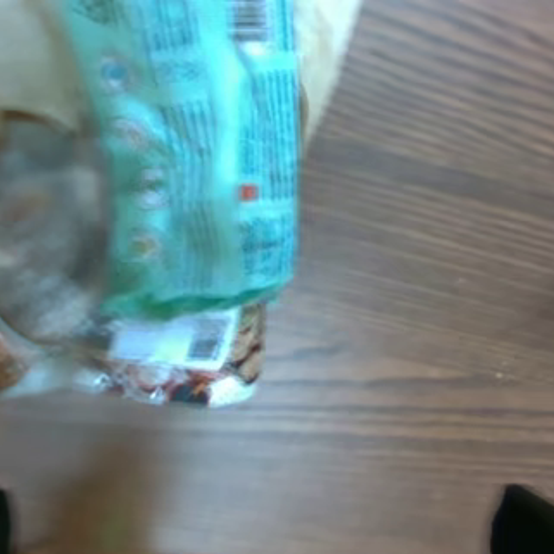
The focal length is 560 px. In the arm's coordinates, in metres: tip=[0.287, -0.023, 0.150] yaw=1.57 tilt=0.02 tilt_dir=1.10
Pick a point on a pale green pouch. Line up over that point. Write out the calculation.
Pale green pouch: pixel (187, 61)
Spot straight below the gripper: (231, 268)
Error right in the image ≈ -0.013 m
Error up in the image ≈ 0.064 m
Image right, in the arm's axes = (cos(yaw), sin(yaw)) = (cos(1.57), sin(1.57)) = (0.001, 1.000)
Image up, in the arm's axes = (-sin(yaw), cos(yaw)) = (-1.000, 0.001)
Move = error right × image right + error up × image up = -0.013 × (0.001, 1.000) + 0.064 × (-1.000, 0.001) = (-0.064, -0.013) m
Goal = tip + move = (0.287, -0.023) + (-0.064, -0.013) = (0.223, -0.036) m
Distance to move = √((-0.064)² + (-0.013)²) = 0.065 m
Lined up to begin with (within 0.02 m)? 0.065 ≥ 0.02, so no
